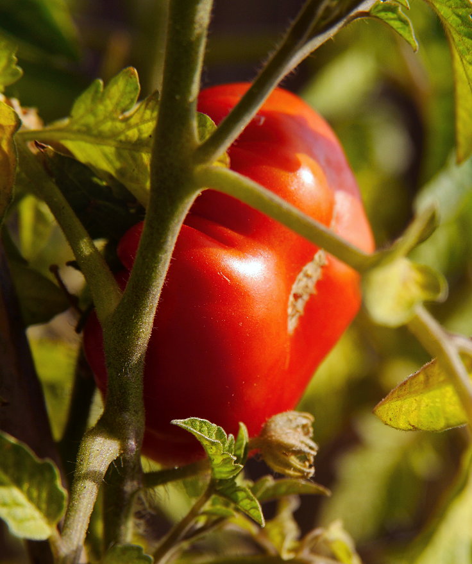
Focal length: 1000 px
Query: Width of the sunlit leaf at x=111, y=131 please. Reply in plain English.
Result: Around 3.3 centimeters across.
Query: What is the longest measurement of the tomato fruit? Reply in plain English.
Result: It's 9.5 centimeters long.
